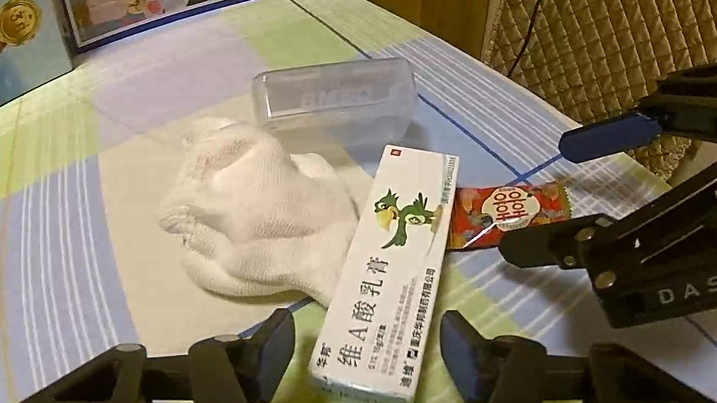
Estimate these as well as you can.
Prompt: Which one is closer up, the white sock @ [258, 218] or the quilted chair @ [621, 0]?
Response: The white sock.

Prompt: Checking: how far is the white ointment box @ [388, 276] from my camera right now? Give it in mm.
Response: 175 mm.

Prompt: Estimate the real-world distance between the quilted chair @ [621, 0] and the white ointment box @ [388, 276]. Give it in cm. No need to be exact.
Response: 64 cm.

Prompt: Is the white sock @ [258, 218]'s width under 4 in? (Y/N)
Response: Y.

